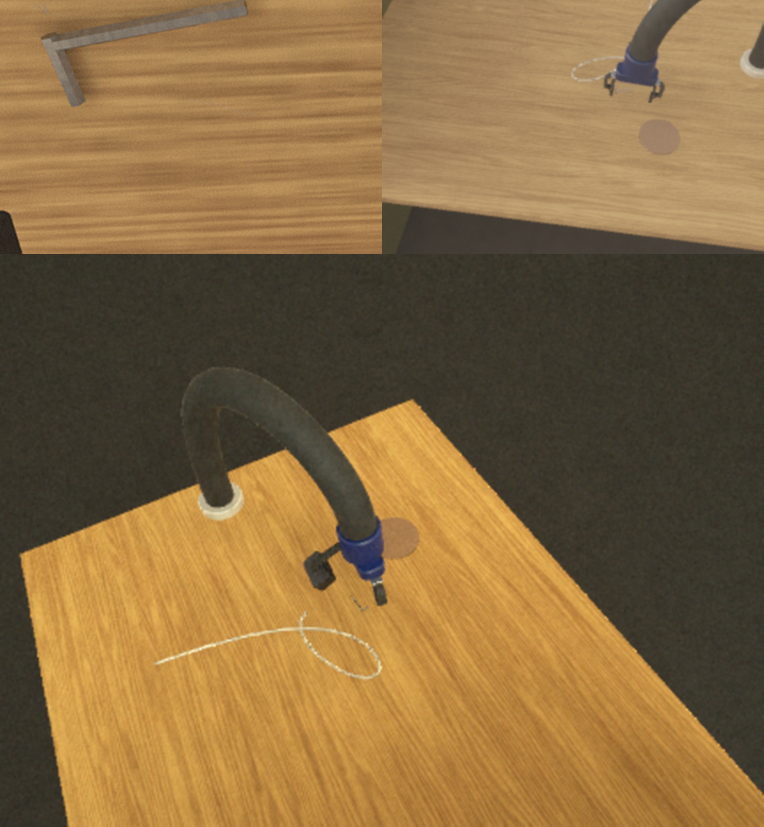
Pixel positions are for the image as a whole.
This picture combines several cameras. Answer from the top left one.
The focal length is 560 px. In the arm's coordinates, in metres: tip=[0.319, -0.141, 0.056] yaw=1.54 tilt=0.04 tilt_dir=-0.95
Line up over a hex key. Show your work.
Hex key: pixel (129, 31)
Where the gripper would land: (260, 168)
Offset right in the image: about -0.023 m
Offset up in the image: about 0.033 m
Image right, in the arm's axes = (cos(yaw), sin(yaw)) = (cos(1.54), sin(1.54)) = (0.031, 1.000)
Image up, in the arm's axes = (-sin(yaw), cos(yaw)) = (-1.000, 0.031)
Move = offset right * image right + offset up * image up = -0.023 * (0.031, 1.000) + 0.033 * (-1.000, 0.031) = (-0.034, -0.022) m
Goal = tip + move = (0.319, -0.141) + (-0.034, -0.022) = (0.285, -0.163) m
Length of the move = sqrt((-0.034)^2 + (-0.022)^2) = 0.040 m
Lined up before moving (within 0.02 m)? 0.040 >= 0.02, so no
